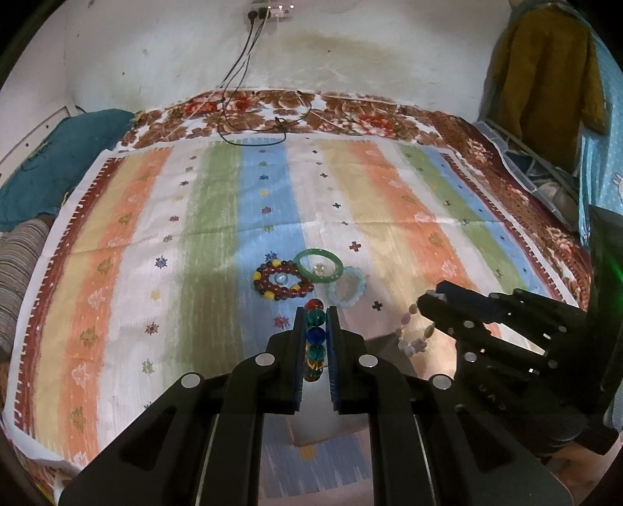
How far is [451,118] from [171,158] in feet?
3.963

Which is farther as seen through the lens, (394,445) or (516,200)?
(516,200)

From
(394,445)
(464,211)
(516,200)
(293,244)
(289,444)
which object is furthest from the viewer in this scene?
(516,200)

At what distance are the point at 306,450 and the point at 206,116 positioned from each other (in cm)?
95.4

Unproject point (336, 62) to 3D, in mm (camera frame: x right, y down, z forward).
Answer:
(84, -794, 734)

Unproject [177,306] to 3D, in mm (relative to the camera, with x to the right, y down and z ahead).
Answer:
(-195, 71, 294)

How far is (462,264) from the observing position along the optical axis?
425mm

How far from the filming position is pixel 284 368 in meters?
0.076

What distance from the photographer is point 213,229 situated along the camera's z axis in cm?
40.0

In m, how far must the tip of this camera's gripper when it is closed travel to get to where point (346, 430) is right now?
0.138

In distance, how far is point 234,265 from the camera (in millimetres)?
358

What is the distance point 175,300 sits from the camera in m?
0.299

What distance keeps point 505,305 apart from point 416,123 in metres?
0.979

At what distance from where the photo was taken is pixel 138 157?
0.535 meters

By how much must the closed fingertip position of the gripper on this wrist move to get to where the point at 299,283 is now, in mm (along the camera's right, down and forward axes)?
(-23, 4, 224)

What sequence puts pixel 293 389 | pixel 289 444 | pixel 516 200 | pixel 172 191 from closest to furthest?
pixel 293 389, pixel 289 444, pixel 172 191, pixel 516 200

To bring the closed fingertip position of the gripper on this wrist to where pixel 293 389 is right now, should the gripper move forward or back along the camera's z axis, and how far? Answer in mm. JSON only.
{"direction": "back", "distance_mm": 63}

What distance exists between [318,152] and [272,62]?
512 millimetres

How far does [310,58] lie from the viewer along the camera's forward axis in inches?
27.97

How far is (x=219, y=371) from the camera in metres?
0.248

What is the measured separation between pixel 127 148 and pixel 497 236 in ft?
3.852

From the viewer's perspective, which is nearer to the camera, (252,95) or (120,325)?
(120,325)

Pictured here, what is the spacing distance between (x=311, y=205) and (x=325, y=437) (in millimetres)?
400

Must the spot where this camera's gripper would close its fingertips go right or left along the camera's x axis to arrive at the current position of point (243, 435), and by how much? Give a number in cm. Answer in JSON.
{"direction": "left", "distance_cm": 1.7}

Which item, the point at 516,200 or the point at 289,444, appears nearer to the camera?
the point at 289,444

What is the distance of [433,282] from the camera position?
1.267 ft

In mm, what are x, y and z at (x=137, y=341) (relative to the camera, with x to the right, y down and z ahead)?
(-244, 115, 246)
